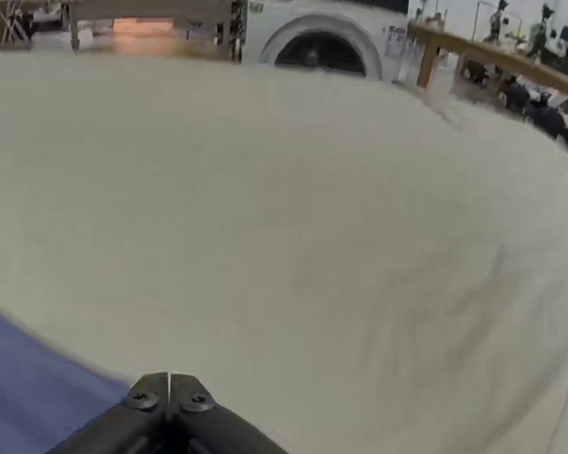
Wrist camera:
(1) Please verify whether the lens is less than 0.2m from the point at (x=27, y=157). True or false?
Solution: false
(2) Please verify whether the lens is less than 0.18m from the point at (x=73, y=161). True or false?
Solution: false
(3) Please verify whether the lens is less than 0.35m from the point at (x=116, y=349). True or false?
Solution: true
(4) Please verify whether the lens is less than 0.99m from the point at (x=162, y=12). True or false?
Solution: false
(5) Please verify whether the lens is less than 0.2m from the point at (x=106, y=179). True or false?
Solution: false
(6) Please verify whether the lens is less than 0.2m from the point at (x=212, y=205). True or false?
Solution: false
